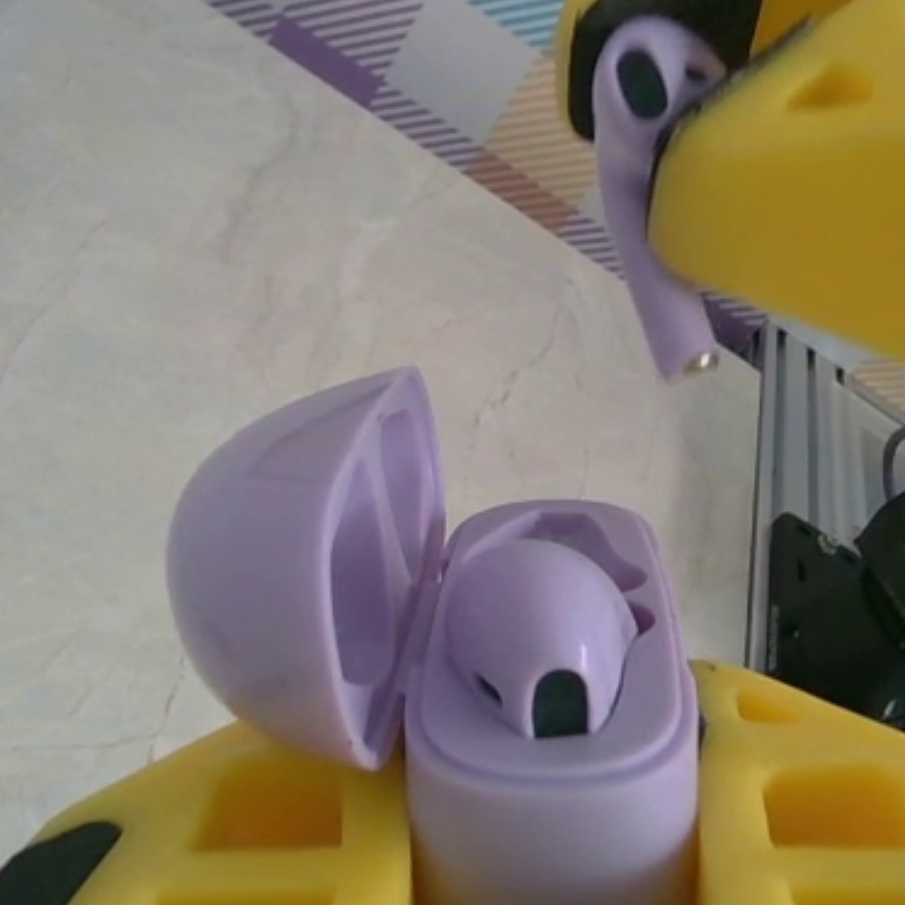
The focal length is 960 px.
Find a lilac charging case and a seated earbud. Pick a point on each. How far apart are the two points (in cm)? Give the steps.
Lilac charging case: at (309, 551), depth ≈ 5.8 cm
Seated earbud: at (542, 624), depth ≈ 6.1 cm
Difference across the image ≈ 1.5 cm
Depth difference = 6.1 - 5.8 = 0.3 cm
Distance = √(difference across the image² + depth difference²) = √(1.5² + 0.3²) = 1.5 cm
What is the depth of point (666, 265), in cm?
8.5
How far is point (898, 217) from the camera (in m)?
0.07
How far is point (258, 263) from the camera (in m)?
0.50
